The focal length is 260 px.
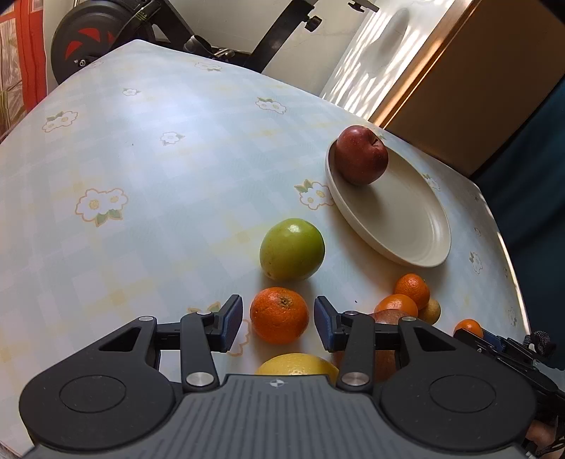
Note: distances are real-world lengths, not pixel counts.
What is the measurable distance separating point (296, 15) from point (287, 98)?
1.386 ft

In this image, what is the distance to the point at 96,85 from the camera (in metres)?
0.24

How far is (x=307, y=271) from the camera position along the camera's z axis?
0.18 meters

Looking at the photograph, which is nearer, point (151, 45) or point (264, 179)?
point (264, 179)

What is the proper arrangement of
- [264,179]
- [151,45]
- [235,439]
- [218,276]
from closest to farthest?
1. [235,439]
2. [218,276]
3. [264,179]
4. [151,45]

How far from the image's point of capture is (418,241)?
293 mm

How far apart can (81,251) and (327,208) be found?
0.23 m

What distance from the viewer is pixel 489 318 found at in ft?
0.95

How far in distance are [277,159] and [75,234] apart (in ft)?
0.69

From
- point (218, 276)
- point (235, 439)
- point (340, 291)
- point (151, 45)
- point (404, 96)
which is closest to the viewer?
point (235, 439)

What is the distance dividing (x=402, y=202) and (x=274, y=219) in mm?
191

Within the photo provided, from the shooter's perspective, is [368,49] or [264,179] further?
[368,49]

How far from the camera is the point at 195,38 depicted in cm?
45.2

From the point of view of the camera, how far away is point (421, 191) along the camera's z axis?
1.112 feet

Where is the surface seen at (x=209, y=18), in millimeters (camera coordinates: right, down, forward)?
(-263, -844, 719)

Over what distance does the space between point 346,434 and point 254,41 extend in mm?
1120

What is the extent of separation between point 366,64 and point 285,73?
0.41m

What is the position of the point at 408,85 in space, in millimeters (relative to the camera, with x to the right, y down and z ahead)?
(258, -304, 411)

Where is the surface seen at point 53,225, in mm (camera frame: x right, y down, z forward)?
(-177, -11, 151)

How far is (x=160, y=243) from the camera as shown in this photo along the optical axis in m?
0.18

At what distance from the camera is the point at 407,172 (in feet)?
1.13

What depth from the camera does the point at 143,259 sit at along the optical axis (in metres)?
0.17
